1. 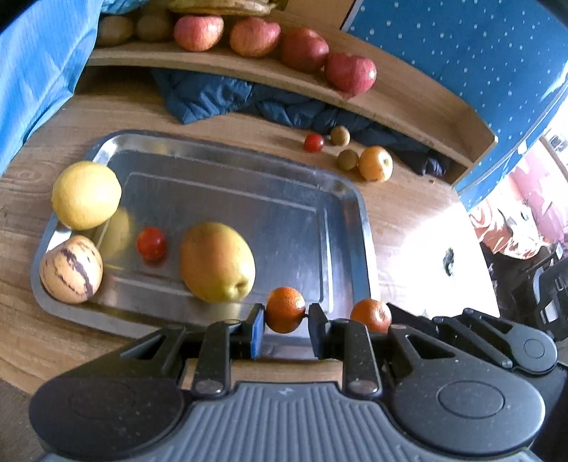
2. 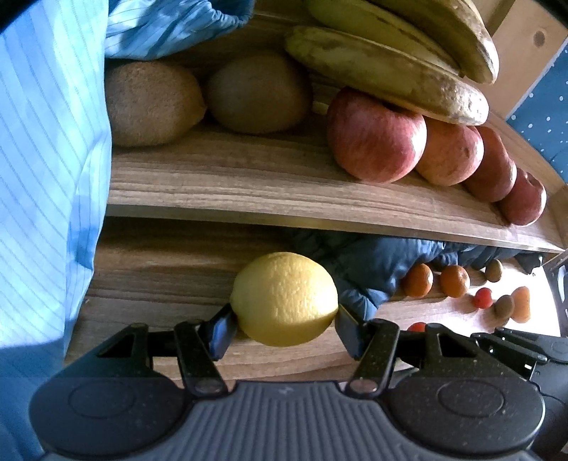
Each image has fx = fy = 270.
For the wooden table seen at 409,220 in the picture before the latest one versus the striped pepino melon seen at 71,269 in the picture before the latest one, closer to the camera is the striped pepino melon.
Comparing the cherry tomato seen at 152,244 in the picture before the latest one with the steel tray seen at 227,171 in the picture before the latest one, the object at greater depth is the steel tray.
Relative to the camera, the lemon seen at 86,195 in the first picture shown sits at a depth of 15 centimetres.
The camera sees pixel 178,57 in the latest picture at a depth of 11 centimetres.
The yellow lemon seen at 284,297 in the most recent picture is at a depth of 11 centimetres.
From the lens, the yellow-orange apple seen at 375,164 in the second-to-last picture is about 30 centimetres away.
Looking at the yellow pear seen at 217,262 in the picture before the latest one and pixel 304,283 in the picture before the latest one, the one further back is pixel 304,283 in the picture before the latest one.
